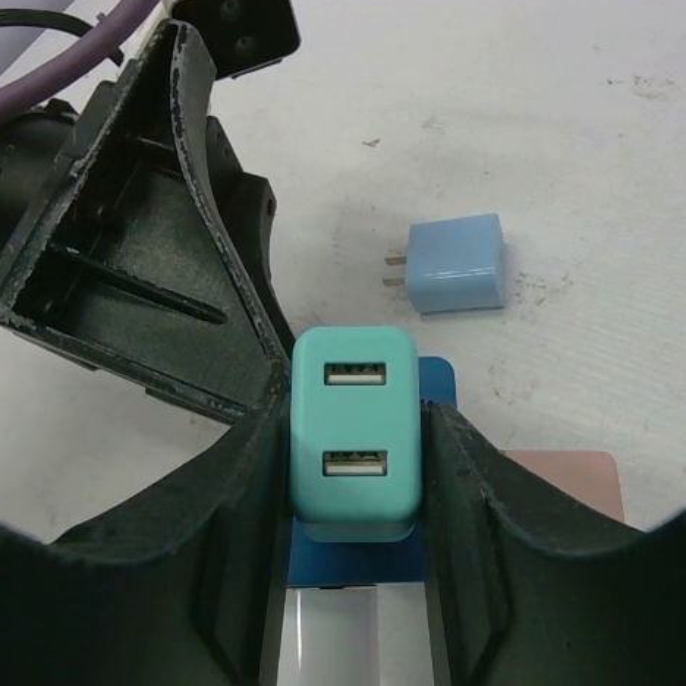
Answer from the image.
Raising the minimum range of a depth filter until one of the teal plug @ (x=356, y=469) or the light blue plug @ (x=456, y=252) is dropped, which goes first? Format: JSON Answer: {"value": "the teal plug"}
With only the camera's flash as light, would the light blue plug @ (x=456, y=252) receive more flash light than the teal plug @ (x=356, y=469)? Format: JSON Answer: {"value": "no"}
